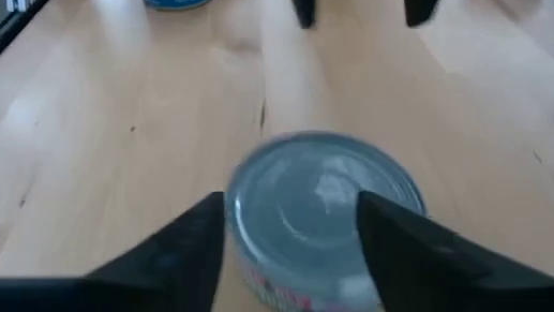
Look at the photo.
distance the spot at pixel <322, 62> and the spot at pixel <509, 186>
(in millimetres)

About 159 millimetres

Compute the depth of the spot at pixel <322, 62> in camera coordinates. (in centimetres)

About 29.0 centimetres

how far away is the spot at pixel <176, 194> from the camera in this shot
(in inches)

About 7.7 inches

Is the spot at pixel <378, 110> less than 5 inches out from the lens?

No

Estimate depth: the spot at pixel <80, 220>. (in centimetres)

About 18.3 centimetres

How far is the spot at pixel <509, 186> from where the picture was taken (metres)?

About 0.206 metres

